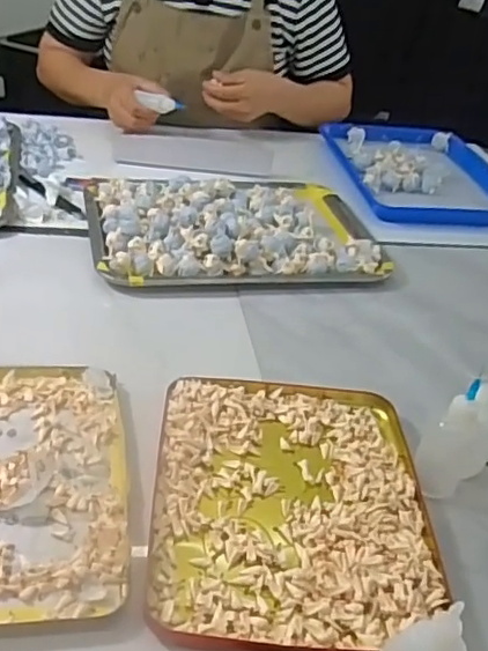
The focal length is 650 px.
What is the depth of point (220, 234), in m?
0.777
